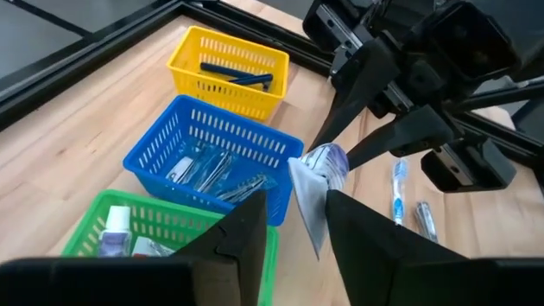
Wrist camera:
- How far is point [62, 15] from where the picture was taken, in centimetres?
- Around 173.8 cm
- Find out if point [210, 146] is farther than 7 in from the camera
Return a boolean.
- True
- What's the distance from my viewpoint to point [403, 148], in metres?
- Around 0.210 m
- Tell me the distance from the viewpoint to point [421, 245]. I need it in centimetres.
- Around 6.2 cm
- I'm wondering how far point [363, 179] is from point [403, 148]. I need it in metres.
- Around 0.183 m
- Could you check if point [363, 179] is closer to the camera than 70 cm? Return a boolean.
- True
